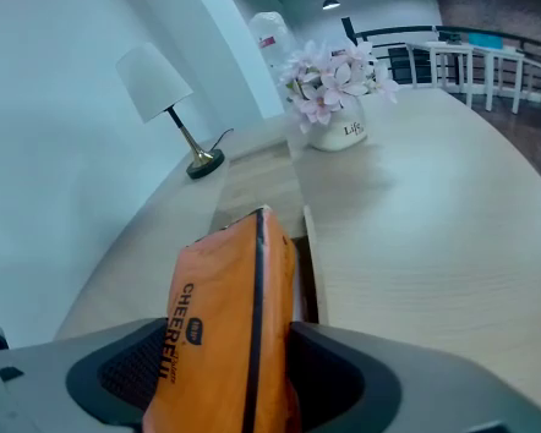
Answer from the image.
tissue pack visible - true
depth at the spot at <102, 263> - 392 mm
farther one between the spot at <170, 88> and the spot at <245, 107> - the spot at <245, 107>
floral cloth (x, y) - no floral cloth in view
